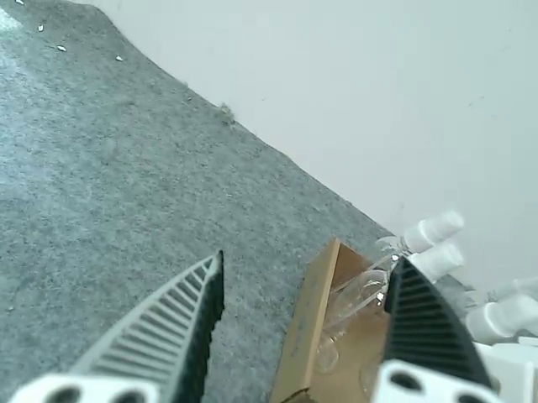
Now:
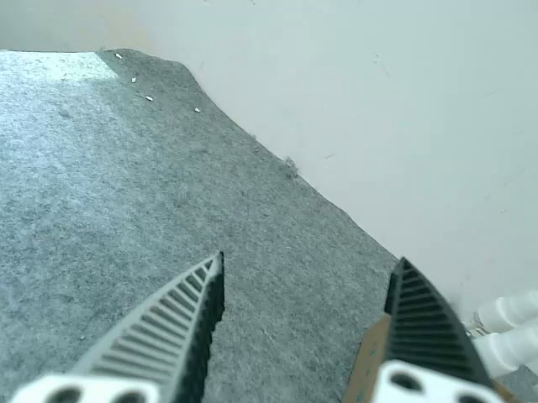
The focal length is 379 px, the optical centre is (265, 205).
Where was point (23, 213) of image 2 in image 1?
out of view
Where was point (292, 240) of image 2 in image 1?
[232, 187]
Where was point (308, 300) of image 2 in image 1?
[250, 244]
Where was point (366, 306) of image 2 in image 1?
[309, 244]
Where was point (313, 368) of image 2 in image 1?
[259, 307]
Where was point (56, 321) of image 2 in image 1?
out of view
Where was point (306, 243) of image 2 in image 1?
[247, 190]
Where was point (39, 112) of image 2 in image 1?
out of view
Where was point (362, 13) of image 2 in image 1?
out of view
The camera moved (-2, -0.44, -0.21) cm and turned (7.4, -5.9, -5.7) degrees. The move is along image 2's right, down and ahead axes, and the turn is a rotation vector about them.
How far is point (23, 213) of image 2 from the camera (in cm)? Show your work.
In image 1: out of view, so can't triangulate
Estimated depth ≈ 25.3 cm
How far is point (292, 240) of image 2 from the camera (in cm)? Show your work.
In image 1: (232, 187)
Lens distortion: small
Corrected for the turn = (232, 187) rotated by (-7.4, 5.9, 5.7) degrees = (271, 235)
Parallax in x = 271 - 292 = -21 px
Pixels from centre = 271 - 265 = 6 px
Depth = (focal length × move right - pixels from centre × move ahead) / parallax = (379 × (-2) - 6 × (-0.21)) / (-21) = (-758 - (-1.26)) / (-21) = -756.74 / (-21) = 36.0 cm
